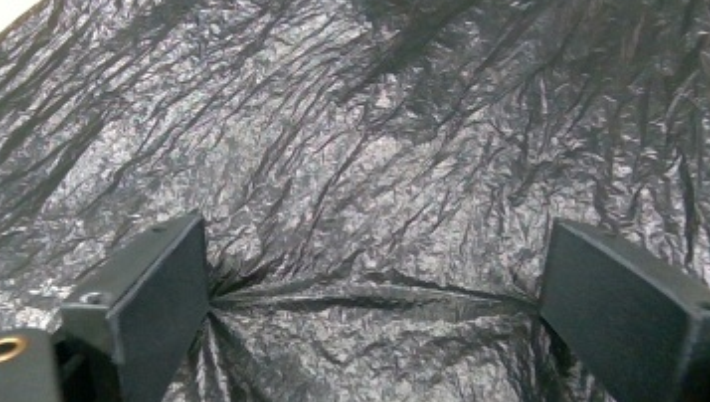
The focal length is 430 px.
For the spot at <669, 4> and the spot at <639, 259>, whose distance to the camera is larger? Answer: The spot at <669, 4>
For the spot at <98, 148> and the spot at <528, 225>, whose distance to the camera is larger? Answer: The spot at <98, 148>
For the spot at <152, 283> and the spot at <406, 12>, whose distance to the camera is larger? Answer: The spot at <406, 12>
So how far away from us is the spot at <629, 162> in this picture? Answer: 14.7 cm
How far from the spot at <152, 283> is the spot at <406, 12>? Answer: 15.1 cm
